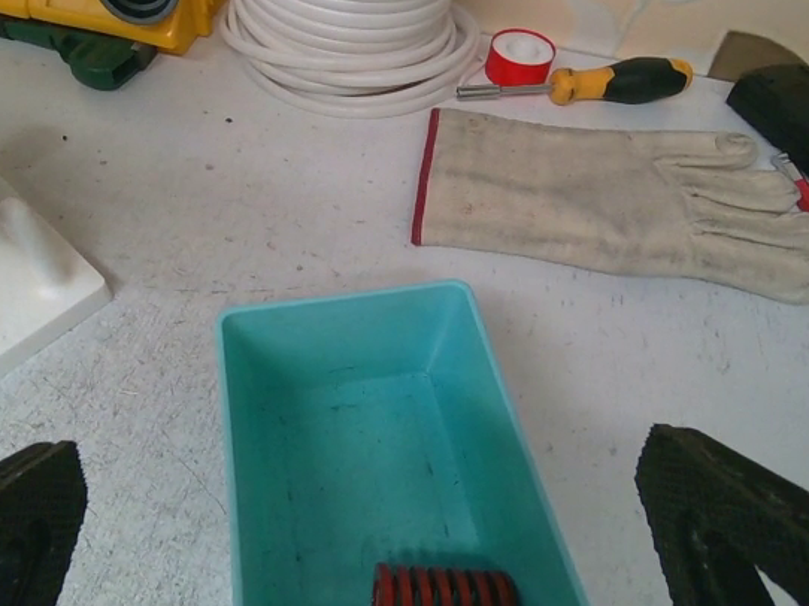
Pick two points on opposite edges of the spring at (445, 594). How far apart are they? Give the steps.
Actual size ≈ 5.3 cm
Edge pixels: (373, 594), (515, 594)
Apparent size = 515 - 373 = 142 px
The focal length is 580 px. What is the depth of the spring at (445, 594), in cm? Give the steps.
Distance from the camera = focal length × actual size / apparent size = 580 × 5.3 / 142 = 21.6 cm
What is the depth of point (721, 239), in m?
0.34
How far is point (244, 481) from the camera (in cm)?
21.1
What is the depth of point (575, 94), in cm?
43.3
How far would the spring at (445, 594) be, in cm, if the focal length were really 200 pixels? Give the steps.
Distance from the camera = focal length × actual size / apparent size = 200 × 5.3 / 142 = 7.5 cm
